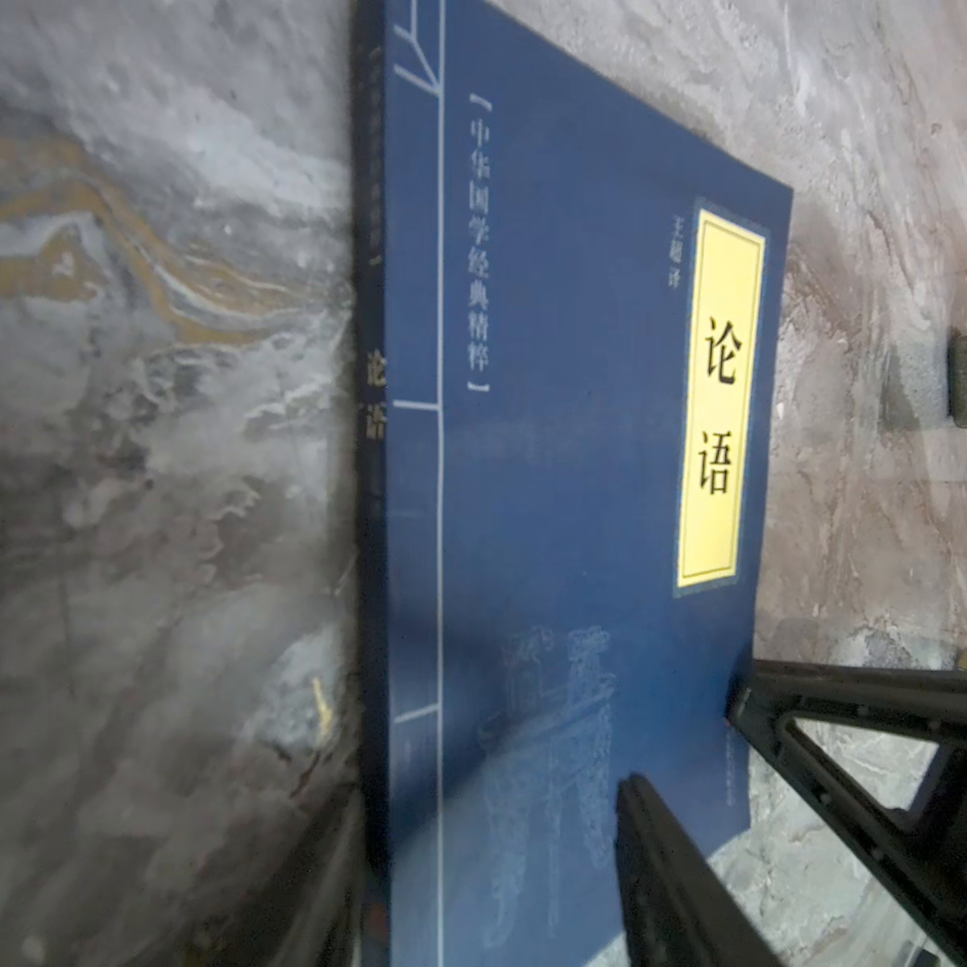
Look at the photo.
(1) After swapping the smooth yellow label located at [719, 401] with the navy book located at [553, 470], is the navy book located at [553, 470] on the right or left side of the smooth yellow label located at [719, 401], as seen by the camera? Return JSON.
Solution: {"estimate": "right"}
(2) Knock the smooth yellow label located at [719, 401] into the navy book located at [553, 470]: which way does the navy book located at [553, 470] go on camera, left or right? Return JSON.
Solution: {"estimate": "left"}
